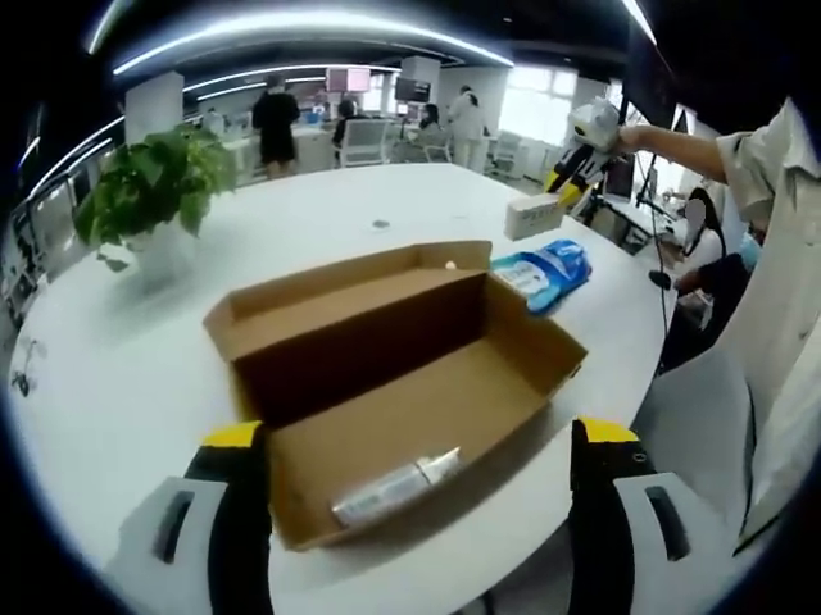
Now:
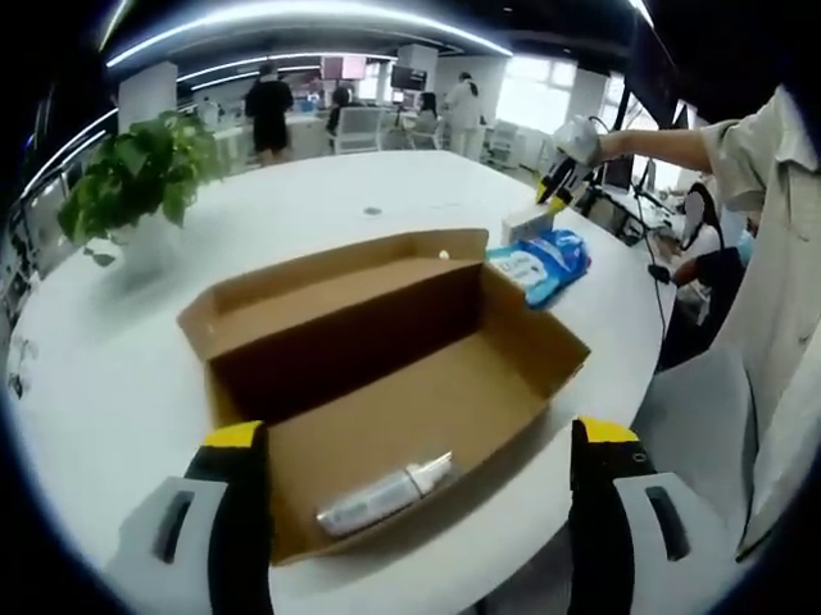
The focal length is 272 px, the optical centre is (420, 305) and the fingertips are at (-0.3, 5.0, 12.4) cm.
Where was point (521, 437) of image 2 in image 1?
[522, 432]
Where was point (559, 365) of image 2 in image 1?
[560, 368]
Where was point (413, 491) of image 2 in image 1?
[423, 483]
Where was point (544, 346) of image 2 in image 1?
[546, 351]
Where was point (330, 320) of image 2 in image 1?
[342, 327]
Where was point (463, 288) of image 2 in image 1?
[468, 297]
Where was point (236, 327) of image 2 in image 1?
[254, 332]
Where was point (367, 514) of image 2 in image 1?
[380, 504]
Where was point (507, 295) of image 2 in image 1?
[509, 303]
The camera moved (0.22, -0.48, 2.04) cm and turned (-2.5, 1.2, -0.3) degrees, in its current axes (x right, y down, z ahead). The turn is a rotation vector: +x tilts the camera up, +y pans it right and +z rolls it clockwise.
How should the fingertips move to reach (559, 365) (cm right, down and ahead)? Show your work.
Same point in image 1: (560, 368)
Lens distortion: too large to triangulate
Depth by eye ~ 24.3 cm
Right of the camera ~ 14.0 cm
Down from the camera ~ 6.1 cm
Offset = (right, down, depth) - fingertips = (14.0, 6.1, 24.3) - (-0.3, 5.0, 12.4) = (14.3, 1.1, 11.9) cm
Between the fingers? no
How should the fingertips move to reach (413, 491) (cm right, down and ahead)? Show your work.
Same point in image 1: (423, 483)
Lens distortion: too large to triangulate
Depth by eye ~ 16.6 cm
Right of the camera ~ -0.5 cm
Down from the camera ~ 13.8 cm
Offset = (right, down, depth) - fingertips = (-0.5, 13.8, 16.6) - (-0.3, 5.0, 12.4) = (-0.2, 8.8, 4.2) cm
Between the fingers? no
